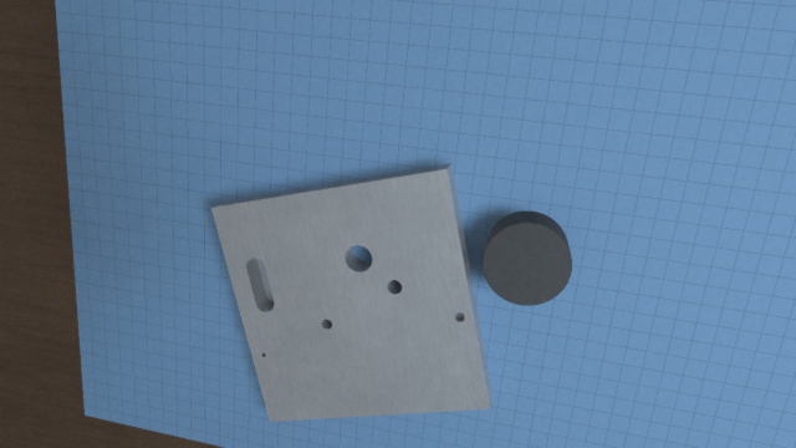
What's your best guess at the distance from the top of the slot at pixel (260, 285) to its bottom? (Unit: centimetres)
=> 2
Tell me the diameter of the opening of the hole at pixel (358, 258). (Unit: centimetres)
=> 2
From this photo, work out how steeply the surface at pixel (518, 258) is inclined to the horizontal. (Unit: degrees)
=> 0
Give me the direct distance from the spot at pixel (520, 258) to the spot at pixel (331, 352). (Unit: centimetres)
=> 17
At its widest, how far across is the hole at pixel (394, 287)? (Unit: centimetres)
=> 1
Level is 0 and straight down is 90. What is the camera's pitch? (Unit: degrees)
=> 71
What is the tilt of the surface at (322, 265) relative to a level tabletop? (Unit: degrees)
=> 0
